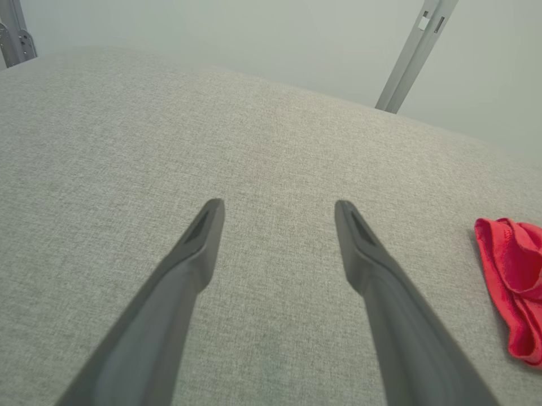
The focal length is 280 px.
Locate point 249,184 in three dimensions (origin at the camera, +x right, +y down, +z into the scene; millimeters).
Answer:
(-17, -16, 230)

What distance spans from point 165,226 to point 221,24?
2.131 ft

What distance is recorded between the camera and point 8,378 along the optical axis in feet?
0.399

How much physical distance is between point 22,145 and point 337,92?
0.693 m

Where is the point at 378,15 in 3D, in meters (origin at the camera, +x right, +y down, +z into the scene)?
(0.248, -0.433, 0.603)

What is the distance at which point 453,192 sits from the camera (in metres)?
0.284

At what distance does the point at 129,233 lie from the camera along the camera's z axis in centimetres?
18.0

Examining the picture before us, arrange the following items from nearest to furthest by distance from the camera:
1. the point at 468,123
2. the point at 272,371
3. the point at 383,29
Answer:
the point at 272,371 → the point at 383,29 → the point at 468,123

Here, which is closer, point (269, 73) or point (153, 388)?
point (153, 388)

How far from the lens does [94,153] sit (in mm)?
221

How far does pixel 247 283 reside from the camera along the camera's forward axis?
0.174m

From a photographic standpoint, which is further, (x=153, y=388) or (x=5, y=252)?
(x=5, y=252)

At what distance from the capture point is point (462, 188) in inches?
11.54

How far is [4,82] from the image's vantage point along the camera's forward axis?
28.0cm

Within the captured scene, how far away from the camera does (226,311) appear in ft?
0.530

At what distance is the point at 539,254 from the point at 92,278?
0.975 ft

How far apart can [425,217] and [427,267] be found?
0.056 metres

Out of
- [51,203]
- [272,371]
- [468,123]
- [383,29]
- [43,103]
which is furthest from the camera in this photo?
[468,123]

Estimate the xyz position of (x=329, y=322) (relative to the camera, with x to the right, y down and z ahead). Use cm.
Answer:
(3.6, 7.3, 17.0)

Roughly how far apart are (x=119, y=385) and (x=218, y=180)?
7.17 inches

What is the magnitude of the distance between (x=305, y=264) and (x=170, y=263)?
5.03 inches

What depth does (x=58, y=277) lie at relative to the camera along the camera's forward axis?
15.4 cm
